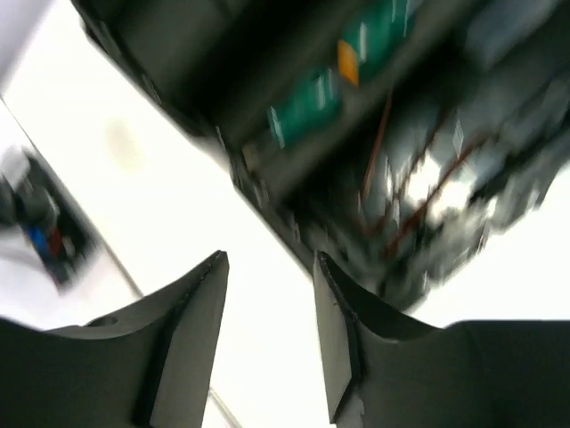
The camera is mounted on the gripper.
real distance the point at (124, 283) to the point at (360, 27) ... 18 in
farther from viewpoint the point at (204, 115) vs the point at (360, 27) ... The point at (204, 115)
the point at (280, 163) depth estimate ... 11 in
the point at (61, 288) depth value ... 22 in
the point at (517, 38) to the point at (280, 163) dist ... 11 in
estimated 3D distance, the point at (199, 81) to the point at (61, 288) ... 19 in
